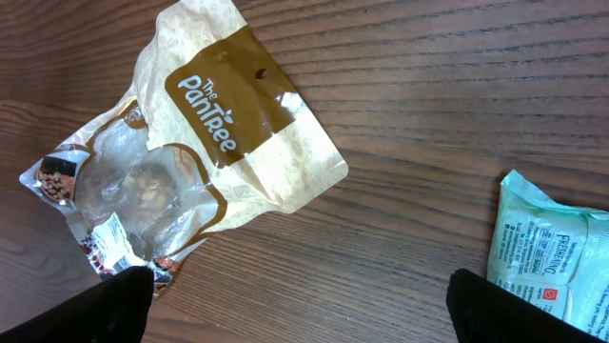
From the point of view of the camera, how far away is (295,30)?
182 millimetres

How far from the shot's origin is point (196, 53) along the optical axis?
0.625 ft

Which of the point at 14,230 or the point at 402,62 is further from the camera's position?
the point at 14,230

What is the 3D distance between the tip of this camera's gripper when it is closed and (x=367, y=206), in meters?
0.10

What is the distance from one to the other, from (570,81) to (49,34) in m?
0.38

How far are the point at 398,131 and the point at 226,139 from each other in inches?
3.91

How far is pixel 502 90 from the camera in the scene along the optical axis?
0.15 metres

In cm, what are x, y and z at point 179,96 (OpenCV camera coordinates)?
(-7.6, -4.6, 19.2)

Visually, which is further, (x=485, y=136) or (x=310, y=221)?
(x=310, y=221)

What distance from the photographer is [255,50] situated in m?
0.19

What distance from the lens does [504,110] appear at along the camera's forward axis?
0.484ft

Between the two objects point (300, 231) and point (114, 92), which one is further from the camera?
point (114, 92)

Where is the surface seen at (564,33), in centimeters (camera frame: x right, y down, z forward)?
(11.6, -6.0, 13.4)

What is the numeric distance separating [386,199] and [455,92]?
0.07 metres

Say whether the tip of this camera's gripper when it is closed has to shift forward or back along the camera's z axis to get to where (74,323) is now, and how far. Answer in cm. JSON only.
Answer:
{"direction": "back", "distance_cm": 3.0}

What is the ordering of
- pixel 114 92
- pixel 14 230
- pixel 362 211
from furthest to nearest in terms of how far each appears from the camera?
pixel 14 230 → pixel 114 92 → pixel 362 211

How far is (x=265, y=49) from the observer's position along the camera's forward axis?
19.1cm

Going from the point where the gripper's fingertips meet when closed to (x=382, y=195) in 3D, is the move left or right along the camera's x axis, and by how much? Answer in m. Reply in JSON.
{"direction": "right", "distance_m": 0.046}

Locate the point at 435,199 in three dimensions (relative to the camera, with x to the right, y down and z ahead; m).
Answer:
(0.072, 0.016, 0.166)

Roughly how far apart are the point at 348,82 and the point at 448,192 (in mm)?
81

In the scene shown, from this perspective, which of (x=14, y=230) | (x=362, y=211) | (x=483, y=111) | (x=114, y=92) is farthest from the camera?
(x=14, y=230)

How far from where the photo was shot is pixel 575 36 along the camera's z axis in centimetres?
13.3

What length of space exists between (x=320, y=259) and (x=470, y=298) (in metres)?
0.12

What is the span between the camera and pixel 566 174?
142mm

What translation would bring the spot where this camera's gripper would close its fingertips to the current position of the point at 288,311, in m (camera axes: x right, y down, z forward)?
(-0.009, 0.064, 0.121)

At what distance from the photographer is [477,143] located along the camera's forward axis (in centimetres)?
15.4

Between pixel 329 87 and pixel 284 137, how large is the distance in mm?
39
